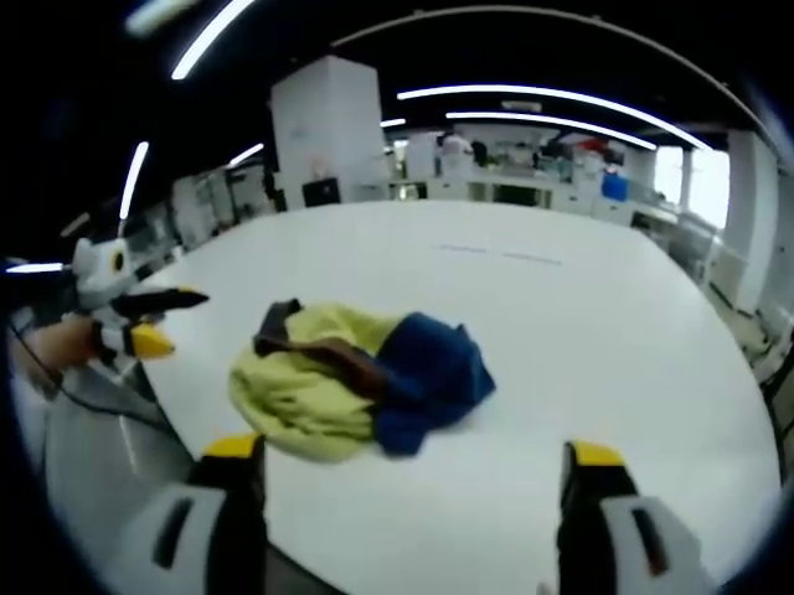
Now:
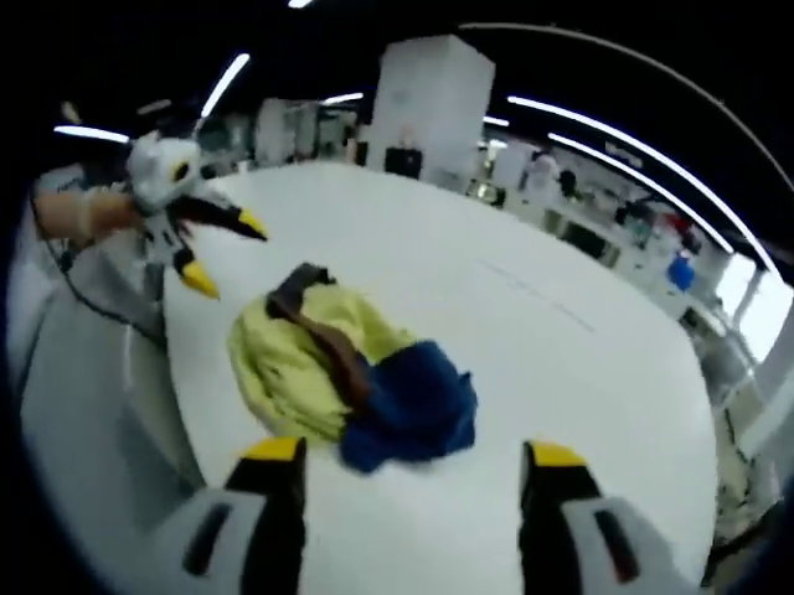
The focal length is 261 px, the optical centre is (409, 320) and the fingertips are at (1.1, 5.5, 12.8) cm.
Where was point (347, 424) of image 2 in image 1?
[374, 416]
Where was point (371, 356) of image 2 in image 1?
[369, 347]
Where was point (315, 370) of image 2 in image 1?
[323, 381]
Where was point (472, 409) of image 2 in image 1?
[477, 356]
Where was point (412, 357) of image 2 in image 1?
[405, 331]
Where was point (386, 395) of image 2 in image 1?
[397, 372]
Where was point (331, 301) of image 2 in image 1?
[312, 319]
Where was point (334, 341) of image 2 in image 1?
[330, 345]
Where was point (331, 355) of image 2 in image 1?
[333, 360]
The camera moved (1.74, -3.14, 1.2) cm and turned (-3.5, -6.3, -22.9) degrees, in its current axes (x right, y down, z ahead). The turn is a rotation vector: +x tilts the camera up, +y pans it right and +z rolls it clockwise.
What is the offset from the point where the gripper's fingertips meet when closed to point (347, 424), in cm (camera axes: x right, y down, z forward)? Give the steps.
Match in image 1: (374, 416)
Lens distortion: too large to triangulate
Depth by eye ≈ 19.4 cm
Right of the camera ≈ -4.9 cm
Down from the camera ≈ 8.4 cm
Offset = (right, down, depth) - fingertips = (-4.9, 8.4, 19.4) - (1.1, 5.5, 12.8) = (-6.0, 2.9, 6.6) cm
Between the fingers? no
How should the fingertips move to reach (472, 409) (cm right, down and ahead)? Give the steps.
Match in image 1: (477, 356)
Lens distortion: too large to triangulate
Depth by eye ≈ 19.7 cm
Right of the camera ≈ 5.1 cm
Down from the camera ≈ 7.2 cm
Offset = (right, down, depth) - fingertips = (5.1, 7.2, 19.7) - (1.1, 5.5, 12.8) = (4.0, 1.7, 6.9) cm
Between the fingers? no
